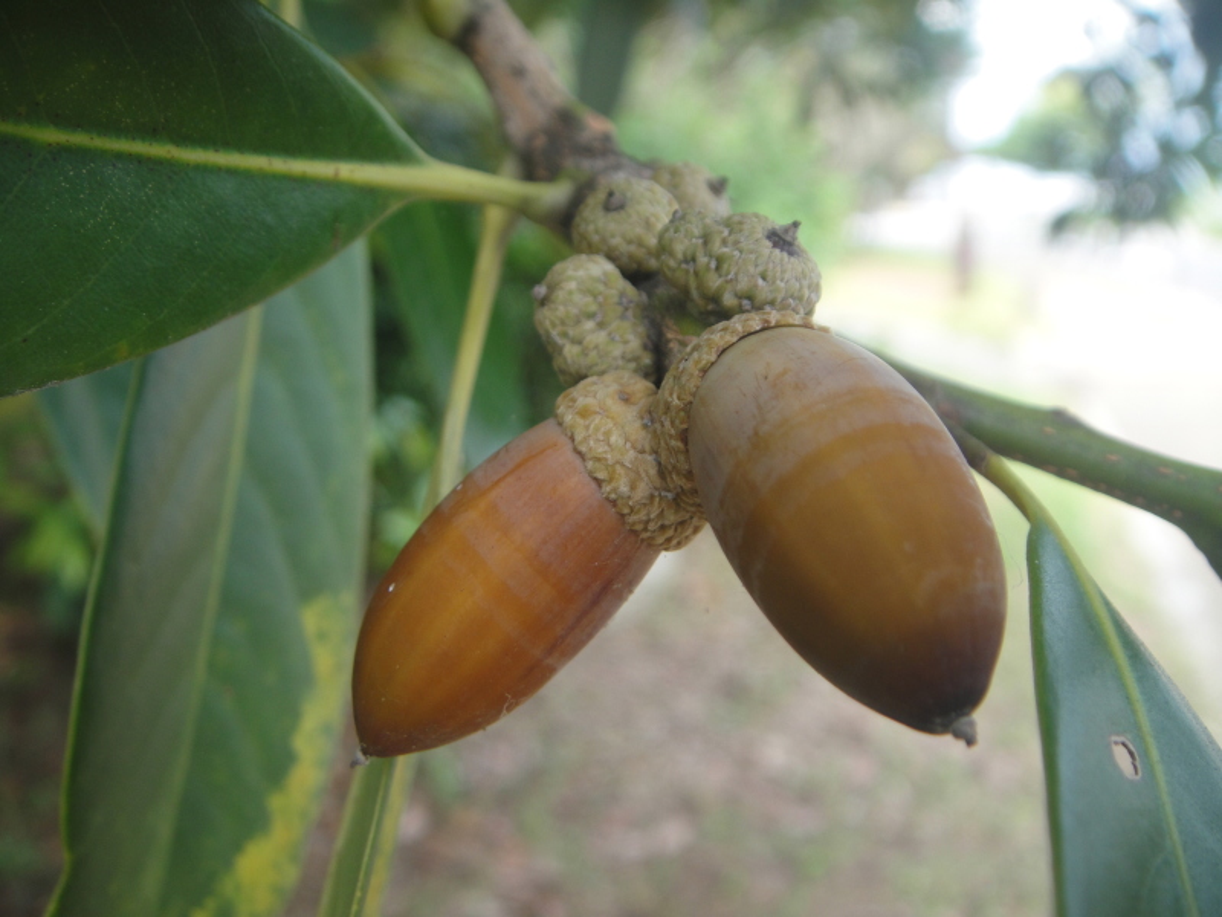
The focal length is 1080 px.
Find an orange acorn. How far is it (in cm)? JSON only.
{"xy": [509, 575], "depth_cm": 5.9}
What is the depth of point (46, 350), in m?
0.055
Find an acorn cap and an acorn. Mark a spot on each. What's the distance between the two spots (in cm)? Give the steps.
Acorn cap: at (738, 265), depth ≈ 6.2 cm
Acorn: at (843, 512), depth ≈ 5.0 cm
Gap in the image plane ≈ 1.4 cm
Depth gap = 6.2 - 5.0 = 1.2 cm
Total distance = sqrt(gap in the image plane^2 + depth gap^2) = sqrt(1.4^2 + 1.2^2) = 1.8 cm
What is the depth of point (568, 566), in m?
0.060
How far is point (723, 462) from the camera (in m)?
0.054
